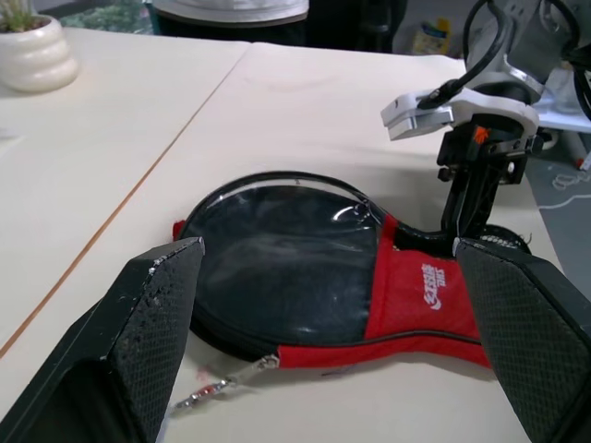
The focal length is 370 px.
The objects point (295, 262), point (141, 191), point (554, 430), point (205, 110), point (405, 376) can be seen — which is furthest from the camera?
point (205, 110)

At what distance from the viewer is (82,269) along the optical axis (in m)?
0.290

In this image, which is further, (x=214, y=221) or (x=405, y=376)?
(x=214, y=221)

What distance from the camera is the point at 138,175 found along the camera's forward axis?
37.8cm

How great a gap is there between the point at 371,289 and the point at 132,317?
0.718ft

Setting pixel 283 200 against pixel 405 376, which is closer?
pixel 405 376

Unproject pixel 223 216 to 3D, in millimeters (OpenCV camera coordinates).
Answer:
(-62, -6, 317)

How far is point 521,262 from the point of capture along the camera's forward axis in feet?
0.248

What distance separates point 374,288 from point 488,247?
0.551 feet

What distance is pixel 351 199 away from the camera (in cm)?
32.6

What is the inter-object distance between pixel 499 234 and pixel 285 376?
0.193 m

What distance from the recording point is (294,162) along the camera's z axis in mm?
391

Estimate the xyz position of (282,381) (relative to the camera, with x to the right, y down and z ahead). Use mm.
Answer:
(-8, 100, 229)

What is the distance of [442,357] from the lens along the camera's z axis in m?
0.244

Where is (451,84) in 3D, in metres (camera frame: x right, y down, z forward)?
(0.110, -0.098, 0.255)

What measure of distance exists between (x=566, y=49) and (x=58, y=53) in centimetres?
60.0

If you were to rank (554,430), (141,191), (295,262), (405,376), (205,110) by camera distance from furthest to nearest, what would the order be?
(205,110) → (141,191) → (295,262) → (405,376) → (554,430)

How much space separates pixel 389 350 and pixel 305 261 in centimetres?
9.3

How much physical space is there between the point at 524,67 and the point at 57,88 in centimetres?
58.8

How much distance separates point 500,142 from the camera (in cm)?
26.7

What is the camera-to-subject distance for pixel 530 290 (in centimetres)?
7.0

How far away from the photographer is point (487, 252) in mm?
86

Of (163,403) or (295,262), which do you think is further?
(295,262)
